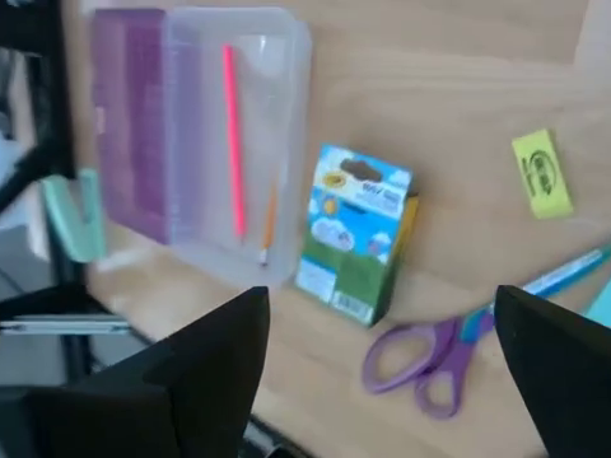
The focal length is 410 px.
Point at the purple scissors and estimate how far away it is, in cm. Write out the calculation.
Position in the image: (455, 335)
Edge pixels: (388, 331), (468, 364)
Span in the image = sqrt((468 - 388)^2 + (364 - 331)^2) = 87 px
True span ≈ 6.3 cm
Distance = focal length * true span / span in the image = 410 * 6.3 / 87 = 29.7 cm
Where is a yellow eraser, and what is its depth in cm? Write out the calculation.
Position in the image: (533, 146)
Edge pixels: (529, 135), (555, 216)
Span in the image = sqrt((555 - 529)^2 + (216 - 135)^2) = 85 px
True span ≈ 4.8 cm
Distance = focal length * true span / span in the image = 410 * 4.8 / 85 = 23.2 cm
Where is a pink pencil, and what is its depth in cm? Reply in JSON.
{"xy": [233, 132], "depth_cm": 35.4}
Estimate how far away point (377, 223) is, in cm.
27.0
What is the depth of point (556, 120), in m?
0.22
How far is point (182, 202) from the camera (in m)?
0.39
